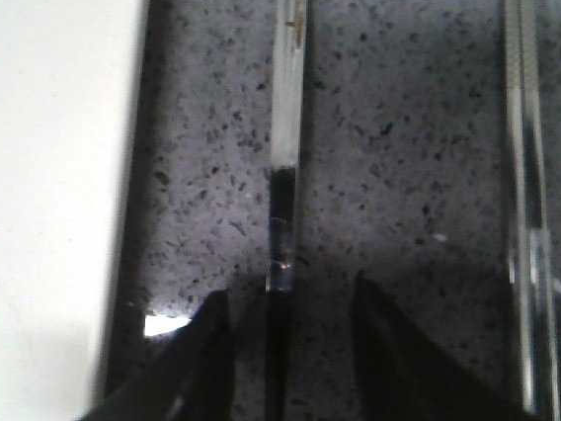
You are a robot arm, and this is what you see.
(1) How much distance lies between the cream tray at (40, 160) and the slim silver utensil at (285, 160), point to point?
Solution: 66 millimetres
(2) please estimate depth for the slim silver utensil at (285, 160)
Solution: 128 millimetres
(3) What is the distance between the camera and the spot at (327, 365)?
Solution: 128 millimetres
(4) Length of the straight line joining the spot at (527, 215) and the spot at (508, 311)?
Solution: 25 millimetres
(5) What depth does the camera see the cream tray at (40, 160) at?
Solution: 132 millimetres
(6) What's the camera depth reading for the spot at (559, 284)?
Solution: 125 millimetres
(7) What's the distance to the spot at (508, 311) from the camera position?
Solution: 125 millimetres
